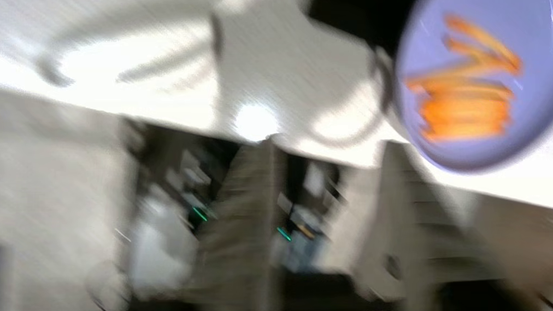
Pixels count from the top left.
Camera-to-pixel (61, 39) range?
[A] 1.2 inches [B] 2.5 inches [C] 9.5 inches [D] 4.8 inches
[C]
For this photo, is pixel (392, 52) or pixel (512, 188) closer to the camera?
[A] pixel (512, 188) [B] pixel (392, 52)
[B]
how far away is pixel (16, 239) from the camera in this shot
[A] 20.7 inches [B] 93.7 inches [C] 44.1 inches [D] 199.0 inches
[C]
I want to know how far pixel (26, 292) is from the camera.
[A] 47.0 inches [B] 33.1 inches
[A]
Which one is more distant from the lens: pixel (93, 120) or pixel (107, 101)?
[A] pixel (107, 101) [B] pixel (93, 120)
[B]
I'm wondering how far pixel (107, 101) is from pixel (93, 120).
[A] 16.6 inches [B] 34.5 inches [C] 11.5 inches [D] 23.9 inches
[B]
